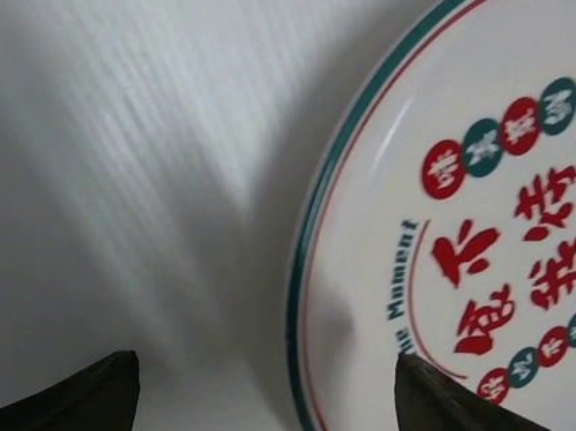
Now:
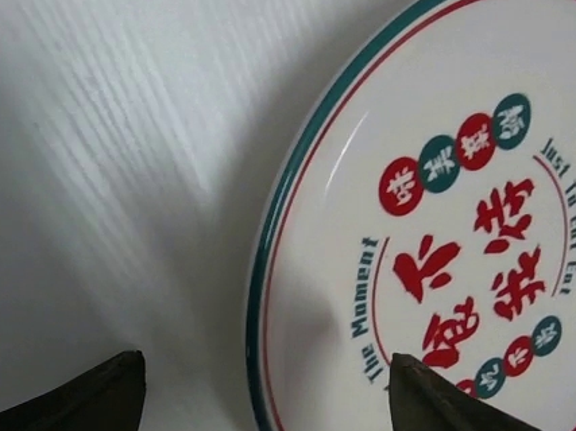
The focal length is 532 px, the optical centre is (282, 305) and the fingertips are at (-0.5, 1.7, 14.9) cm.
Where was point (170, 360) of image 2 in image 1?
[198, 344]
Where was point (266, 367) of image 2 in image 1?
[305, 348]
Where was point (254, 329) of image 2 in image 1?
[294, 309]
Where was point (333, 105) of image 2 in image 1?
[383, 82]
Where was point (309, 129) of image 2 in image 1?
[358, 106]
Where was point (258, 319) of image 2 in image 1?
[299, 299]
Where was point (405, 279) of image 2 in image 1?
[443, 263]
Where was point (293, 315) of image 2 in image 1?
[331, 297]
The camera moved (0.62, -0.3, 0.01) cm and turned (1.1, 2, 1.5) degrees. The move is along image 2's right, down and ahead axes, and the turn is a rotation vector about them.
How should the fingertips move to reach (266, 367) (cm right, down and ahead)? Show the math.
Same point in image 1: (305, 348)
Lens distortion: small
Without the rotation = (305, 348) rotated by (-1.1, -2, -1.5) degrees = (288, 358)
Shift in x = 288 - 266 = 22 px
Pixels from centre = 288 - 282 = 6 px
Depth = (focal length * move right - pixels from centre * move ahead) / shift = (532 * 0.62 - 6 * 0.01) / 22 = (329.84 - 0.06) / 22 = 329.78 / 22 = 15.0 cm
Right of the camera = (x - centre x) * depth / focal length = (266 - 282) * 15.0 / 532 = -0.5 cm
Down from the camera = (y - centre y) * depth / focal length = (367 - 305) * 15.0 / 532 = 1.7 cm
From the fingertips = (right, down, depth) - fingertips = (-0.5, 1.7, 15.0) - (-0.5, 1.7, 14.9) = (0.0, 0.0, 0.1) cm
Between the fingers? yes
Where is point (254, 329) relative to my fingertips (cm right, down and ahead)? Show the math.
Same point in image 1: (294, 309)
Lens distortion: small
Without the rotation = (294, 309) rotated by (-1.1, -2, -1.5) degrees = (276, 319)
Shift in x = 276 - 254 = 22 px
Pixels from centre = 276 - 282 = -6 px
Depth = (focal length * move right - pixels from centre * move ahead) / shift = (532 * 0.62 - (-6) * 0.01) / 22 = (329.84 - (-0.06)) / 22 = 329.9 / 22 = 15.0 cm
Right of the camera = (x - centre x) * depth / focal length = (254 - 282) * 15.0 / 532 = -0.8 cm
Down from the camera = (y - centre y) * depth / focal length = (329 - 305) * 15.0 / 532 = 0.7 cm
From the fingertips = (right, down, depth) - fingertips = (-0.8, 0.7, 15.0) - (-0.5, 1.7, 14.9) = (-0.3, -1.0, 0.1) cm
Between the fingers? maybe
